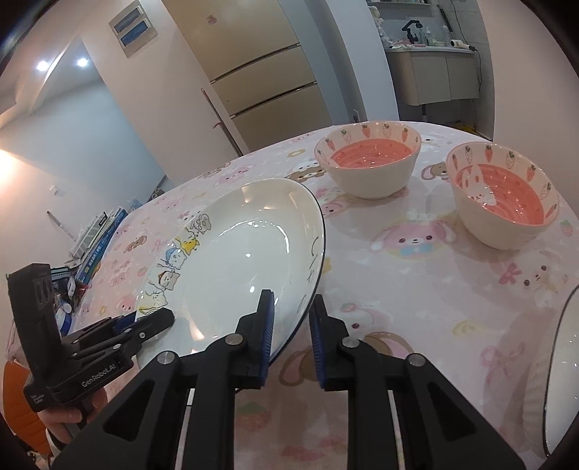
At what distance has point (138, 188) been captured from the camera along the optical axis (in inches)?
105.64

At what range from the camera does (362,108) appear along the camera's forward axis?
1179 mm

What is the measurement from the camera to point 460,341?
11.1 cm

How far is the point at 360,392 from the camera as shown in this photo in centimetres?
5.3

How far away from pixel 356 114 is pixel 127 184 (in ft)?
9.76

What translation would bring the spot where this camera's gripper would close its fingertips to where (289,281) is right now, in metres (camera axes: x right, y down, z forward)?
(0.000, -0.010, 0.017)

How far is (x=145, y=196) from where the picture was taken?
2844mm

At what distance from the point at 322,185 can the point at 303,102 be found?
1.02m

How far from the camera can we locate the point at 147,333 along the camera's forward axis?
0.15m

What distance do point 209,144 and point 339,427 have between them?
1.86m

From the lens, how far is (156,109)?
131.0 centimetres

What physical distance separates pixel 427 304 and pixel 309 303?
10.6 centimetres

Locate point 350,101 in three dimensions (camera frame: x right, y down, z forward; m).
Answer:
(0.449, -1.015, 1.337)

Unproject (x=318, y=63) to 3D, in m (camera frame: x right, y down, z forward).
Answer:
(0.223, -1.318, 1.247)

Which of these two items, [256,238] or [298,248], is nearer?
[298,248]

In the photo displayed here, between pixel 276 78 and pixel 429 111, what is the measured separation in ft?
4.81

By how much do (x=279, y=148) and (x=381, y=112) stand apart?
1.13m

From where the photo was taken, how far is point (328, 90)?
1414mm

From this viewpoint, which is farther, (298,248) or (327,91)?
(327,91)

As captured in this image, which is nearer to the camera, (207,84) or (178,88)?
(207,84)

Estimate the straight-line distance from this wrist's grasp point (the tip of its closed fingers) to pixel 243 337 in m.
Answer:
0.05

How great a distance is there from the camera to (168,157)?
1631 mm

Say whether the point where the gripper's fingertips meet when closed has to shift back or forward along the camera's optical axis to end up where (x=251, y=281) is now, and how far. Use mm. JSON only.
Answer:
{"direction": "forward", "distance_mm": 46}

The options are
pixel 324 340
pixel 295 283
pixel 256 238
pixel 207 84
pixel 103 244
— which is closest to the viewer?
pixel 324 340

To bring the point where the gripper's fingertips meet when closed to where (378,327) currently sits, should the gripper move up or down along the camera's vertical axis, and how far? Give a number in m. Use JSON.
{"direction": "down", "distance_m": 0.028}

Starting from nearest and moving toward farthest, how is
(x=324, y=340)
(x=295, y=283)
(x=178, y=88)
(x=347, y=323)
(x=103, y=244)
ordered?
(x=324, y=340) → (x=295, y=283) → (x=347, y=323) → (x=103, y=244) → (x=178, y=88)

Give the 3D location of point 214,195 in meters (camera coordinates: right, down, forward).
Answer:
(-0.141, -0.087, 0.402)
